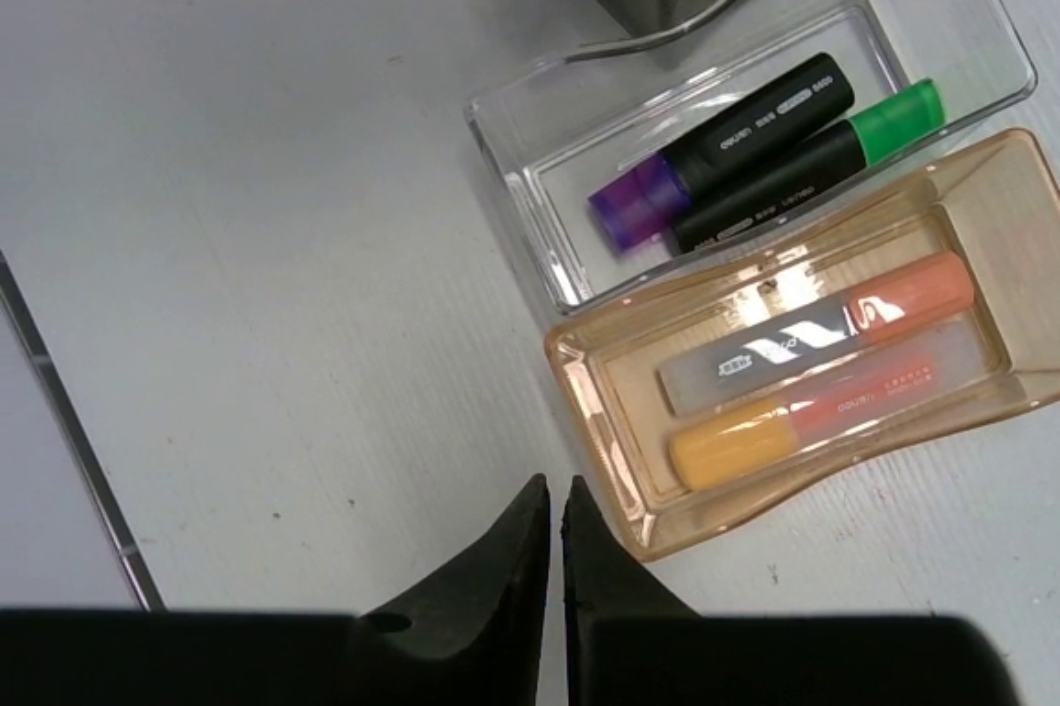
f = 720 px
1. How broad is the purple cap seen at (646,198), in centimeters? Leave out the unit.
3.3
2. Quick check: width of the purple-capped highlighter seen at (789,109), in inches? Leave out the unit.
0.9
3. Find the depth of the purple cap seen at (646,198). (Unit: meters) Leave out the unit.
0.271
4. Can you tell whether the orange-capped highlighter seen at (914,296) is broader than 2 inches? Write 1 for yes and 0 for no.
0
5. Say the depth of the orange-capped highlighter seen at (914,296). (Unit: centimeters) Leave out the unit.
25.8
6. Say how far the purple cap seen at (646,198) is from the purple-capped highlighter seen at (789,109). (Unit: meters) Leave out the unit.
0.062
